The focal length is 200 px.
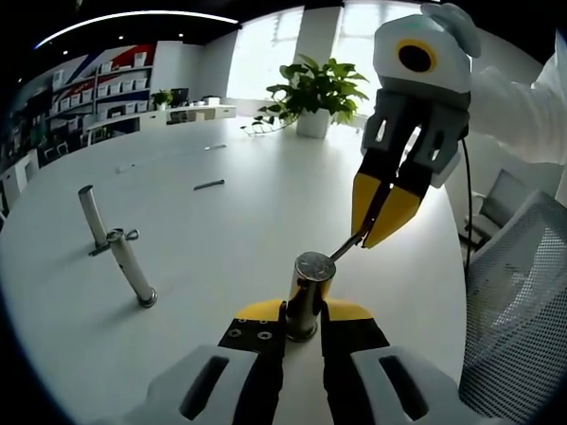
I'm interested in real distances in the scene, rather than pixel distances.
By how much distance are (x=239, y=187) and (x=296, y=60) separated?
3.034 meters

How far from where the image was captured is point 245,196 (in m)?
0.279

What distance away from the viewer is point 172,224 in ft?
0.665

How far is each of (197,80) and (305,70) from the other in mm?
5216

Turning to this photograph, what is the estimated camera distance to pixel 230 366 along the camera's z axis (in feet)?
0.162

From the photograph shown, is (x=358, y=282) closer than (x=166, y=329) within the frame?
No

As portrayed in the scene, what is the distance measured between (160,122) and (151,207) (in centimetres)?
281.3

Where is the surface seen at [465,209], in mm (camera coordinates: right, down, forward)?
(1999, -34, 1538)

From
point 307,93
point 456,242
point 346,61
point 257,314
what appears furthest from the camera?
point 346,61

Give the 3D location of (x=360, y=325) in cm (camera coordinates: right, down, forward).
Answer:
(3.3, 5.0, 7.4)

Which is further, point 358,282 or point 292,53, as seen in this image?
point 292,53

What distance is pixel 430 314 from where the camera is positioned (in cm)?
12.9

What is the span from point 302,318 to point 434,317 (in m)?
0.134

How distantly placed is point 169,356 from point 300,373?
85 millimetres

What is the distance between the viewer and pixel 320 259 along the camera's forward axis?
98mm

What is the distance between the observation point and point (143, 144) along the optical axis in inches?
19.79

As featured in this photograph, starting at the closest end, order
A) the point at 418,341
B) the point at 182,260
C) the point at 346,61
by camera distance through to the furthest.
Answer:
the point at 418,341 → the point at 182,260 → the point at 346,61

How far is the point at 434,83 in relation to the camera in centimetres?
8.6

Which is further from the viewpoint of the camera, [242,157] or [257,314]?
[242,157]

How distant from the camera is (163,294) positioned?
0.128m

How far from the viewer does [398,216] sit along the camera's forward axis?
112 millimetres

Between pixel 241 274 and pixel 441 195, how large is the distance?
1.823 ft

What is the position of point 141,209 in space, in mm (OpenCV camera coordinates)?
(-190, -4, 218)
